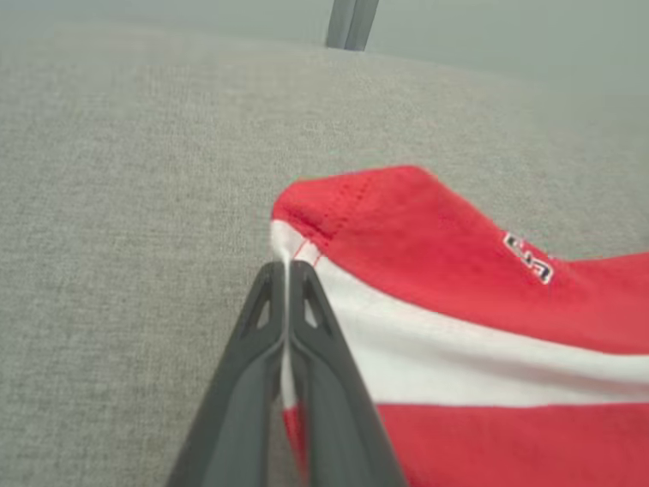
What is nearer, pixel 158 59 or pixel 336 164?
pixel 336 164

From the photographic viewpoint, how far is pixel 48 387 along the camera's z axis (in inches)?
4.48

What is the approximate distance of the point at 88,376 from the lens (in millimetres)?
118

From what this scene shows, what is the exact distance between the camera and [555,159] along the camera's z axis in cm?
25.8

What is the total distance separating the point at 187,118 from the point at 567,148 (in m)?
0.23

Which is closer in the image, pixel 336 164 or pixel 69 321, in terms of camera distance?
pixel 69 321

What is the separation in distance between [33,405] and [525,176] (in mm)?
245

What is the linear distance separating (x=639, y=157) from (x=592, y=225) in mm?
108

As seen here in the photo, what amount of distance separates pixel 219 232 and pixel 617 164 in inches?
9.75

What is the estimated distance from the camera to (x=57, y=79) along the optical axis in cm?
21.8

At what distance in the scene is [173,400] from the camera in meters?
0.12

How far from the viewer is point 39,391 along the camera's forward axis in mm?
112

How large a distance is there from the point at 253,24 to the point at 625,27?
58.6 cm

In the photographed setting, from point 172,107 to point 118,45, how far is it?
89 mm

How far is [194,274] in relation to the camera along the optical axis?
150 mm

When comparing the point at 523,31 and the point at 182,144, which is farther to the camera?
the point at 523,31

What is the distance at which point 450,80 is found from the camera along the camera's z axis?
1.055 ft

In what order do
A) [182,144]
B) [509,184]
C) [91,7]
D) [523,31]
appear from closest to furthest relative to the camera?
[182,144] → [509,184] → [91,7] → [523,31]

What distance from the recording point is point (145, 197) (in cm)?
16.9

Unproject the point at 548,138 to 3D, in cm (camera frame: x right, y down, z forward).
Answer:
(13.9, -6.6, 27.6)

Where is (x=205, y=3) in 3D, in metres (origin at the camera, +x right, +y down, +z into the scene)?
(-0.163, -0.333, 0.562)

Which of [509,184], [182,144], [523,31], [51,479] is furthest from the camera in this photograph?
[523,31]

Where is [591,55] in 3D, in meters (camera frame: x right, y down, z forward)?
(0.437, -0.310, 0.728)
